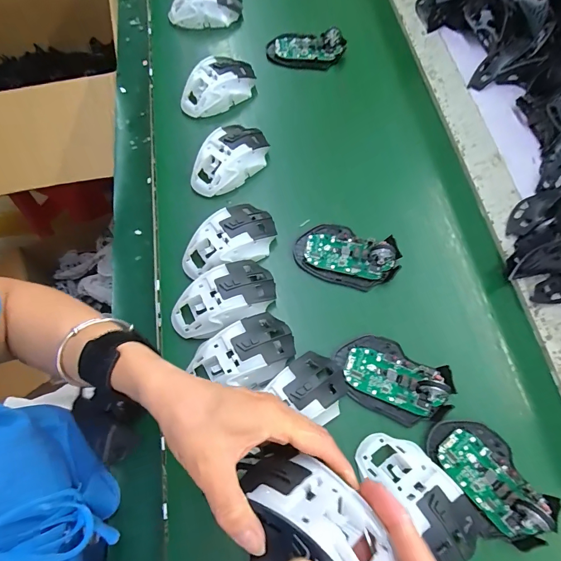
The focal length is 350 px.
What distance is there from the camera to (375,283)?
0.412m

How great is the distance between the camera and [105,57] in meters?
0.933

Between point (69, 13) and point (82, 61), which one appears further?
point (82, 61)

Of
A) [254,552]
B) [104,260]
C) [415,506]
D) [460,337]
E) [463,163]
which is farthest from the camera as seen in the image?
[104,260]

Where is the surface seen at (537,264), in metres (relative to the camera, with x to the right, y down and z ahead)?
(0.278, -0.012, 0.420)

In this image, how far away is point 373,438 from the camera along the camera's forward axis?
0.328 meters

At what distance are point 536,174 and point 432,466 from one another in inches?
16.17

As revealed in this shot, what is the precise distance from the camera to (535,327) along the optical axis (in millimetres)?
408

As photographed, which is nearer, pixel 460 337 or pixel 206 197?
pixel 460 337

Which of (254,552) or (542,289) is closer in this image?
(254,552)

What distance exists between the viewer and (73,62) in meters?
0.929

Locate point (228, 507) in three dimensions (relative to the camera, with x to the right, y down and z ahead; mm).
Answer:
(-29, 123, 173)

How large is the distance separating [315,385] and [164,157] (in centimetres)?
38.2

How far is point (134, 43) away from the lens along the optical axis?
1.960 feet

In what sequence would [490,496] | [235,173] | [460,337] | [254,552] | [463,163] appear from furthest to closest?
[463,163] > [235,173] > [460,337] > [490,496] > [254,552]

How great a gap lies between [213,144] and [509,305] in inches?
15.71

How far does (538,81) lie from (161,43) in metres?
0.565

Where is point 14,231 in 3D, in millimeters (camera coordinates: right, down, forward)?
(-1006, -174, 1272)

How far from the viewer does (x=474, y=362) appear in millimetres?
387

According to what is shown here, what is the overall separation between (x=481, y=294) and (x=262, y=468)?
333 mm

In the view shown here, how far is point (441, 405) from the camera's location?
349mm

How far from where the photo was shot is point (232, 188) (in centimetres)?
46.6
